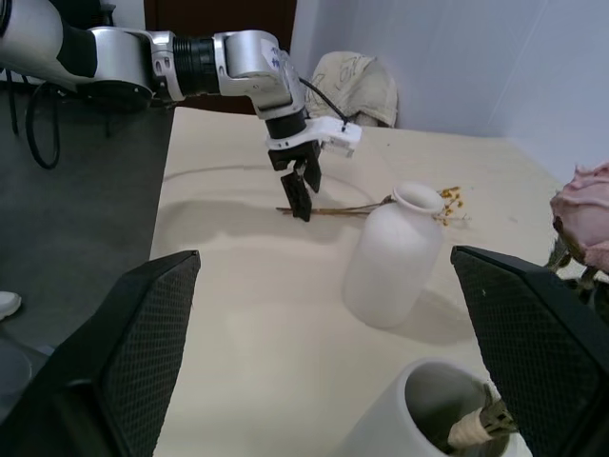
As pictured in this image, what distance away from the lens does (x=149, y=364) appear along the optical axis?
0.069 m

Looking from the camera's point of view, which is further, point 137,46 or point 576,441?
point 137,46

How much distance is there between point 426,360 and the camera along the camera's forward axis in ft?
0.628

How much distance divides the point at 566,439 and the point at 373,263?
28.9cm

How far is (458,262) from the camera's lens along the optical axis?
10.4 centimetres

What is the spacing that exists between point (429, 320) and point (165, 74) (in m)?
0.370

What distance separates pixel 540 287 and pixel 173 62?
1.230 ft

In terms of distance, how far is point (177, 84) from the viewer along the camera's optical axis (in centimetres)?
37.0

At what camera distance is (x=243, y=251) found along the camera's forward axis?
43.1 centimetres

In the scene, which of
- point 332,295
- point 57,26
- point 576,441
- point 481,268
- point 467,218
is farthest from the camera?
point 467,218

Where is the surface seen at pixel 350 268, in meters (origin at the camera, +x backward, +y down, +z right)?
(-0.388, 0.042, 0.055)

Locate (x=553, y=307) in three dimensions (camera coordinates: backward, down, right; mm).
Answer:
(-66, 14, 46)

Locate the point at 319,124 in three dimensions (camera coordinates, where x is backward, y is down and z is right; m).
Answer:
(-0.442, -0.123, 0.025)

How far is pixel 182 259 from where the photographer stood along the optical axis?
0.297ft

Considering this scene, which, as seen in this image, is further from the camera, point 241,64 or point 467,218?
point 467,218

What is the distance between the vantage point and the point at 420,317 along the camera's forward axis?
1.322 feet

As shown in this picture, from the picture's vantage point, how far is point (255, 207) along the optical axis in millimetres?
502

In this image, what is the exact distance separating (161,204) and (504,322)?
1.477 ft

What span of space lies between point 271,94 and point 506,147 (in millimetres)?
720

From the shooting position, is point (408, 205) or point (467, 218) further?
point (467, 218)

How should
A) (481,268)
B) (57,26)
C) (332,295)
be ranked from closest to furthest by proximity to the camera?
(481,268), (57,26), (332,295)

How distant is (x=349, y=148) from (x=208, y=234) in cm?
19.5

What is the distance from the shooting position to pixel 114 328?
0.062 metres
